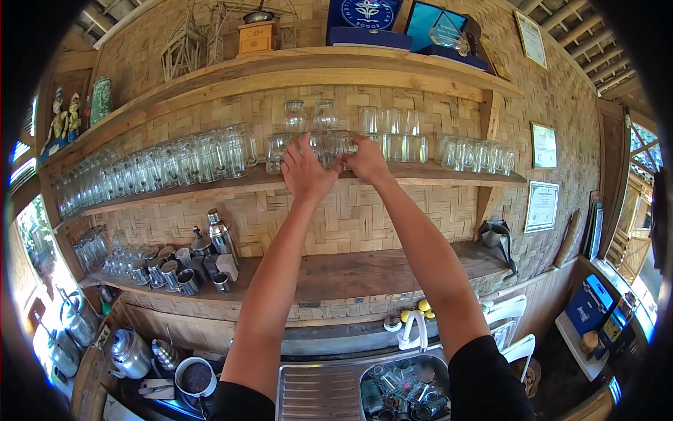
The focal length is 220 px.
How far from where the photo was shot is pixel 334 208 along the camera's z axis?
0.670 meters

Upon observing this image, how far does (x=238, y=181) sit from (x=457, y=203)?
700mm

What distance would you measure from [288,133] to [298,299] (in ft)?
1.474

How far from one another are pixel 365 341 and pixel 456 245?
0.505 m

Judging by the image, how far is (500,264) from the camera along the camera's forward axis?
23.31 inches

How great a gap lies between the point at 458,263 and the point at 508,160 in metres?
0.508

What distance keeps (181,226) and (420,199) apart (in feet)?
2.770

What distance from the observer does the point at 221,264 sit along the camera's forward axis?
55.3cm

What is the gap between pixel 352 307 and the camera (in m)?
0.800

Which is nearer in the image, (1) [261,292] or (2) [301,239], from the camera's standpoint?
(1) [261,292]

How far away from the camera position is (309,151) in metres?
0.414

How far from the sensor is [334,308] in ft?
2.598

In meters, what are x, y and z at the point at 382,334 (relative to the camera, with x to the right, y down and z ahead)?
(0.170, 0.442, 0.739)

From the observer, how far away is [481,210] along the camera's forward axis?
27.02 inches

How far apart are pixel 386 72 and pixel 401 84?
0.193 feet

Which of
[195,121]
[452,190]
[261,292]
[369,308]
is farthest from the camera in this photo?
[369,308]

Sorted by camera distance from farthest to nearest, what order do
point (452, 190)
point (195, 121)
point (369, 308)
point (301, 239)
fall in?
1. point (369, 308)
2. point (452, 190)
3. point (195, 121)
4. point (301, 239)

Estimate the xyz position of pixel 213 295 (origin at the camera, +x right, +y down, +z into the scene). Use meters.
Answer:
(-0.373, 0.223, 0.536)

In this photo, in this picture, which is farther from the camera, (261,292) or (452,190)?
(452,190)

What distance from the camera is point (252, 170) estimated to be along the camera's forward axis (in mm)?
528

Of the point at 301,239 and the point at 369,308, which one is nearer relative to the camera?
the point at 301,239

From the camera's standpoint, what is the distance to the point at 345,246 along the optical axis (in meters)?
0.708

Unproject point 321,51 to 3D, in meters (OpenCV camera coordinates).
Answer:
(-0.037, -0.355, 0.351)
